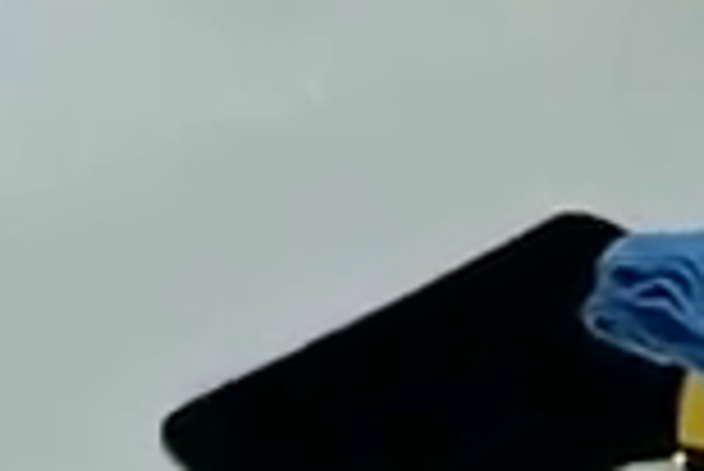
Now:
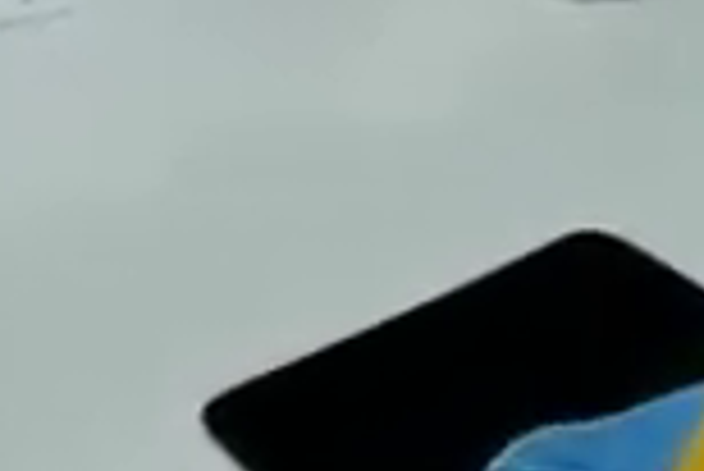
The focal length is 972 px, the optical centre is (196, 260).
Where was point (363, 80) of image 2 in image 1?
[334, 52]
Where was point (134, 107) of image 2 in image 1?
[95, 85]
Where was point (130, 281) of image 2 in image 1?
[89, 276]
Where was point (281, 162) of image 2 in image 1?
[248, 142]
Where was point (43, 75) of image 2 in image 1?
[0, 51]
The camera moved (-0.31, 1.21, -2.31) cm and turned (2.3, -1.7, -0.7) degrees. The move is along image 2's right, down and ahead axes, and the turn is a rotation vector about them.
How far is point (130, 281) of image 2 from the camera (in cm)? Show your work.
In image 1: (89, 276)
Lens distortion: small
Without the rotation = (89, 276) rotated by (-2.3, 1.7, 0.7) degrees = (118, 314)
Disparity in y = 314 − 281 = 33 px
Pixels from centre = 314 − 260 = 54 px
Depth = (focal length × move down − pixels from centre × move ahead) / disparity = (972 × 1.21 − 54 × (-2.31)) / 33 = (1176.12 − (-124.74)) / 33 = 1300.86 / 33 = 39.4 cm
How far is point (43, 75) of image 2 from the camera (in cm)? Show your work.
In image 1: (0, 51)
Lens distortion: too large to triangulate
Estimated depth ≈ 56.5 cm
